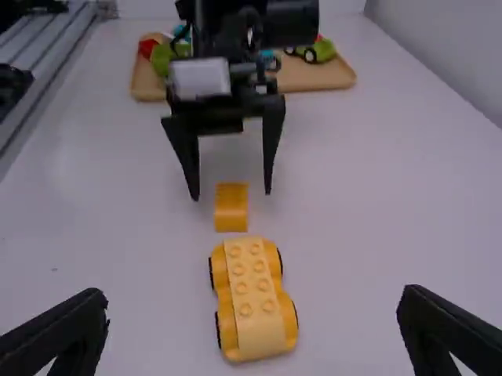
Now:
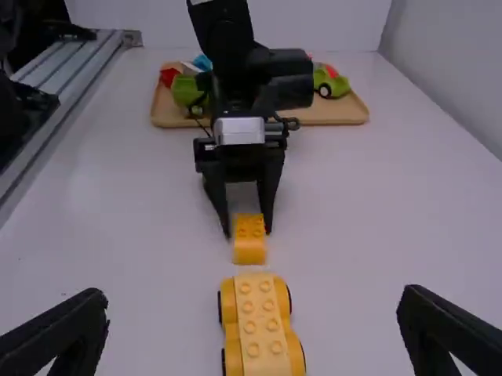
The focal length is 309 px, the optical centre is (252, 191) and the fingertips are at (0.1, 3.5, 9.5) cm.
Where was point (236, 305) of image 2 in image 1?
[227, 269]
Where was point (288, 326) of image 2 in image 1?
[279, 285]
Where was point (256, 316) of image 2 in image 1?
[247, 277]
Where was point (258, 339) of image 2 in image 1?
[250, 299]
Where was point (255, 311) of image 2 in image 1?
[246, 273]
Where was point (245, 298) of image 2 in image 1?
[235, 260]
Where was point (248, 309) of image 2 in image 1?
[239, 271]
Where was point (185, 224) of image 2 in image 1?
[171, 197]
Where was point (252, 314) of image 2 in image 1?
[243, 276]
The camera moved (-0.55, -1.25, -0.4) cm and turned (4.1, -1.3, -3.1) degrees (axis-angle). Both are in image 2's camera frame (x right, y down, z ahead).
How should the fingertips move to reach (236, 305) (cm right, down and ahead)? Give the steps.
Match in image 1: (227, 269)
Lens distortion: small, but the shift is too small to rely on once the turn is undone
Depth by eye ≈ 23.8 cm
Right of the camera = (x - centre x) × depth / focal length = (236 - 252) × 23.8 / 309 = -1.2 cm
Down from the camera = (y - centre y) × depth / focal length = (305 - 191) × 23.8 / 309 = 8.8 cm
From the fingertips = (right, down, depth) - fingertips = (-1.2, 8.8, 23.8) - (0.1, 3.5, 9.5) = (-1.3, 5.3, 14.3) cm
Would closing now pinch that exact spot? no
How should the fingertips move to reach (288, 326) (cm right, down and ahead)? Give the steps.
Match in image 1: (279, 285)
Lens distortion: small, but the shift is too small to rely on once the turn is undone
Depth by eye ≈ 23.6 cm
Right of the camera = (x - centre x) × depth / focal length = (288 - 252) × 23.6 / 309 = 2.7 cm
Down from the camera = (y - centre y) × depth / focal length = (326 - 191) × 23.6 / 309 = 10.3 cm
From the fingertips = (right, down, depth) - fingertips = (2.7, 10.3, 23.6) - (0.1, 3.5, 9.5) = (2.6, 6.8, 14.1) cm
Would closing now pinch that exact spot? no
